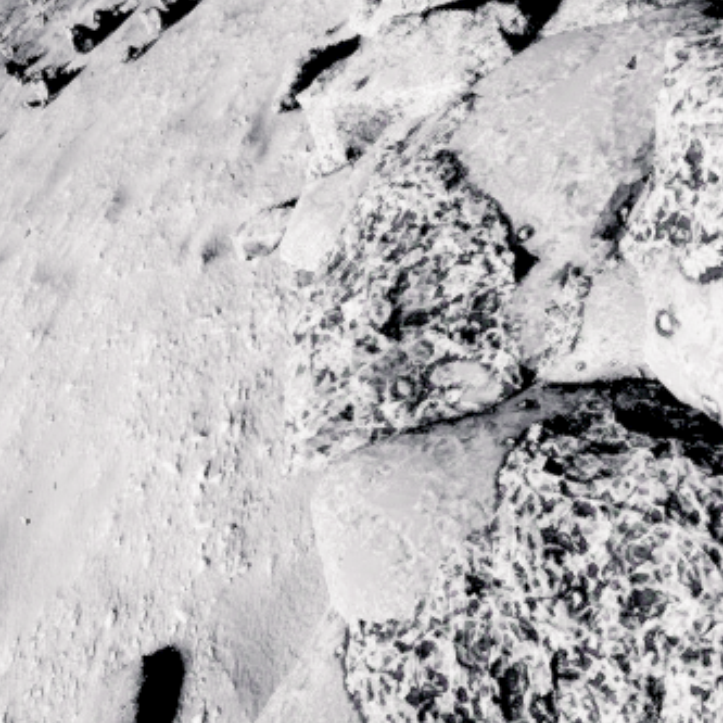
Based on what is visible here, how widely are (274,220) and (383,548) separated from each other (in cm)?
267

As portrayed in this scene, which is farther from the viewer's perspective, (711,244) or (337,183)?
(337,183)

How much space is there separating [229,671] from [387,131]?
3.17 m

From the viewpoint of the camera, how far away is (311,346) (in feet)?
12.1

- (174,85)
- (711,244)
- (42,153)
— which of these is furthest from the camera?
(42,153)

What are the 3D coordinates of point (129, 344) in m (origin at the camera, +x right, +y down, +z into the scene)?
(-1.85, -0.17, 5.57)

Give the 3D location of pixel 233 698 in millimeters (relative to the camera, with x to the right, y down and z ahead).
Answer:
(-592, 1515, 3487)

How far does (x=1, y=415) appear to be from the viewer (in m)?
6.26

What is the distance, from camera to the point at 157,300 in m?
5.62

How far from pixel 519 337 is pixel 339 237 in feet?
4.62

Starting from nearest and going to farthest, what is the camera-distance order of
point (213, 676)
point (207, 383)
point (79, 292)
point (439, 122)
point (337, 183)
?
point (213, 676), point (439, 122), point (337, 183), point (207, 383), point (79, 292)

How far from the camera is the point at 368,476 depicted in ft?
10.6

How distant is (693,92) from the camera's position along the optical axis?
2861 mm

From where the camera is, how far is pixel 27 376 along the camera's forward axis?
20.8 feet

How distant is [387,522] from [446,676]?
63 cm

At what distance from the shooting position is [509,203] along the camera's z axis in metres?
3.32

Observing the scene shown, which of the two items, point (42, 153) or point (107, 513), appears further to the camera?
point (42, 153)

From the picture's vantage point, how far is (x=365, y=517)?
123 inches

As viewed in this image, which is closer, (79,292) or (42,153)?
(79,292)

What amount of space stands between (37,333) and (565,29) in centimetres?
540

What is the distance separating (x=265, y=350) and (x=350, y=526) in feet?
5.33

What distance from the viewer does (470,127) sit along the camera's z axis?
369 cm

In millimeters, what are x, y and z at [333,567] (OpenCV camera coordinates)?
(-123, 866, 3194)
